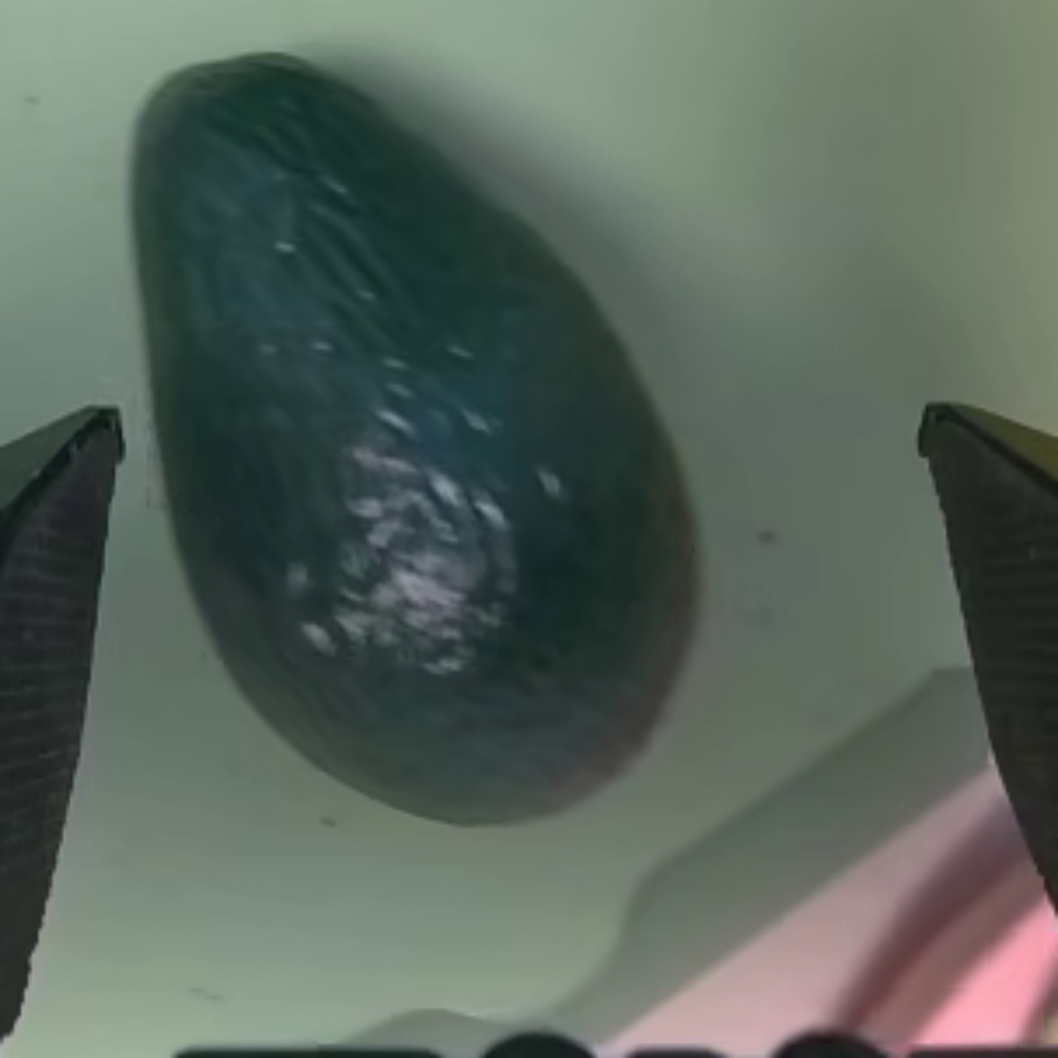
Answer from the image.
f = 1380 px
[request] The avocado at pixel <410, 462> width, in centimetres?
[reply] Close to 5.5 cm.
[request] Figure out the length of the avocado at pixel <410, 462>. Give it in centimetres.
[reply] Best guess, 8.7 cm.
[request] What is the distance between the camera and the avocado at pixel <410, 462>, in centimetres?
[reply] About 14.1 cm.
